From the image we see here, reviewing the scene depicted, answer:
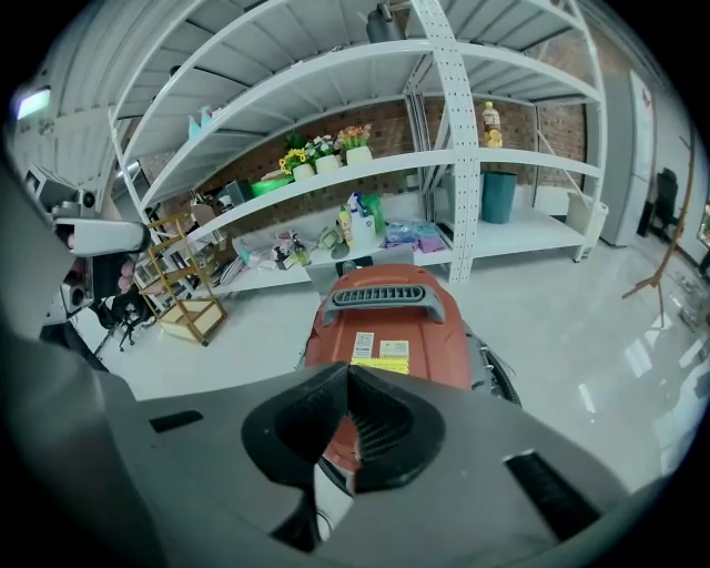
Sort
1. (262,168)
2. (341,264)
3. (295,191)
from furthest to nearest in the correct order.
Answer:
(262,168) > (295,191) > (341,264)

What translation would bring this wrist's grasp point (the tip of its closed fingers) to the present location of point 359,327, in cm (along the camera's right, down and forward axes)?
(1.9, 0.2, 10.1)

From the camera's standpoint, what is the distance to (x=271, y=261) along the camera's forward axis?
1.010 meters

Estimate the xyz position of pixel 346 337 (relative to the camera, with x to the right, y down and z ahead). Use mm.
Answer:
(-5, 66, 202)

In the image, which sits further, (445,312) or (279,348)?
(279,348)

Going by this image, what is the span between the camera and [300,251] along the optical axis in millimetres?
876

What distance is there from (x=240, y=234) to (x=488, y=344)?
6.744 ft

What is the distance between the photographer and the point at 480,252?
0.679 m

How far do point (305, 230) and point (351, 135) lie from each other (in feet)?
2.820

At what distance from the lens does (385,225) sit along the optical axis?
42.84 inches

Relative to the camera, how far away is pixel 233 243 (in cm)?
135.1

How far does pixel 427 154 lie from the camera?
47.6 cm

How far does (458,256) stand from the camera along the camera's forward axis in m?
0.700

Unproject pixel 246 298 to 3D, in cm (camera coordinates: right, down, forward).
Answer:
(-81.6, 11.4, 119.7)

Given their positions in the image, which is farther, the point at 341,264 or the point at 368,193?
the point at 368,193

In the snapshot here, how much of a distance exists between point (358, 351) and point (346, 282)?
12.3 centimetres

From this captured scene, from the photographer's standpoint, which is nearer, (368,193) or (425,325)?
(425,325)

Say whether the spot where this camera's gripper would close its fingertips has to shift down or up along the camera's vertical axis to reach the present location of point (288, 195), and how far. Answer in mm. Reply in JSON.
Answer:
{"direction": "up", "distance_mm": 418}

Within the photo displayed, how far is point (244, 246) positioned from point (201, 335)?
723mm

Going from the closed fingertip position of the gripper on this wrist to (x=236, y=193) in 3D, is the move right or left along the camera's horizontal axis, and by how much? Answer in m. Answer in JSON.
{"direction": "left", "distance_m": 0.536}

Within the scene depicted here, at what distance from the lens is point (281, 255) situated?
0.945 metres

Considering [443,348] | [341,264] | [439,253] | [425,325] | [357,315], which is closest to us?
[443,348]

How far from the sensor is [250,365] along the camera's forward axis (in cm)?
73.8

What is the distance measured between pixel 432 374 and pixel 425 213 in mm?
1246

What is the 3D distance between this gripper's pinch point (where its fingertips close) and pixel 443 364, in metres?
0.111

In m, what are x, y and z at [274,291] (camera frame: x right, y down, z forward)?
(-0.561, 0.050, 1.175)

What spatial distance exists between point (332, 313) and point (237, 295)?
1419 millimetres
